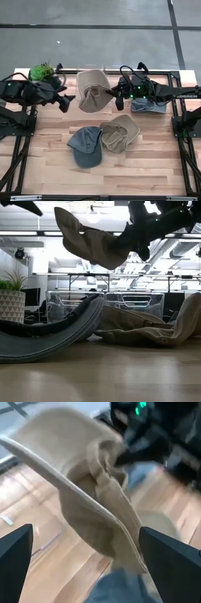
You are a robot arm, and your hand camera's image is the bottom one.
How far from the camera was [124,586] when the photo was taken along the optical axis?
380 mm

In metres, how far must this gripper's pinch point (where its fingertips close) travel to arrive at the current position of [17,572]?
0.05

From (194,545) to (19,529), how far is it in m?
0.56

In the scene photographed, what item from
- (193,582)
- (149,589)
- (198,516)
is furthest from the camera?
(198,516)

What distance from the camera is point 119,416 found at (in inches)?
12.87

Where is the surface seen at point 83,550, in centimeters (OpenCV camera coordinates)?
(-4.1, 11.5, 43.2)

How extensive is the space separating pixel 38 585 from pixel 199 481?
61.2 cm

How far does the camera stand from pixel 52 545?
0.41m

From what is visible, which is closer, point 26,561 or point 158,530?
point 26,561

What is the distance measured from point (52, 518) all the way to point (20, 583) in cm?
37.7

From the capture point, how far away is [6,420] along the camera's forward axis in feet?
5.87

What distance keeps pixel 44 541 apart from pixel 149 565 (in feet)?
1.16

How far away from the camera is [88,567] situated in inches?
16.28

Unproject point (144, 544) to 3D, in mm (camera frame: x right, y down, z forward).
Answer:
(24, 23, 104)

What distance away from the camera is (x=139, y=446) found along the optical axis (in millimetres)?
277

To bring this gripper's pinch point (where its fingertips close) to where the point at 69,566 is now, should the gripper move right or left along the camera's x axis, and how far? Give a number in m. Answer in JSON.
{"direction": "left", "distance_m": 0.067}

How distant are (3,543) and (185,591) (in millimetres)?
77

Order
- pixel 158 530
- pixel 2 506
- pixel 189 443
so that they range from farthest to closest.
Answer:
1. pixel 158 530
2. pixel 2 506
3. pixel 189 443

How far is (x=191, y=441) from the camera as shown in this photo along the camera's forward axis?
0.841 feet

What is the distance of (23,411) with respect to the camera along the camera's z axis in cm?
199.5

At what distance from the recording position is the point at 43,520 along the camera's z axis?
438 millimetres

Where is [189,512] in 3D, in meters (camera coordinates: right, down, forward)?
(0.280, 0.031, 0.616)

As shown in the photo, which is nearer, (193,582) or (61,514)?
(193,582)

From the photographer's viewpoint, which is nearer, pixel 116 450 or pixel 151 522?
pixel 116 450

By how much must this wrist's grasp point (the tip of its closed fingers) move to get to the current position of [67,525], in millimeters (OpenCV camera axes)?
(-79, 39, 343)

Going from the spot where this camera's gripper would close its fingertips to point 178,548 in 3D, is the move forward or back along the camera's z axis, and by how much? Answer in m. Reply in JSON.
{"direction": "back", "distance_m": 0.029}

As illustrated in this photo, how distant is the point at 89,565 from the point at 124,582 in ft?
0.28
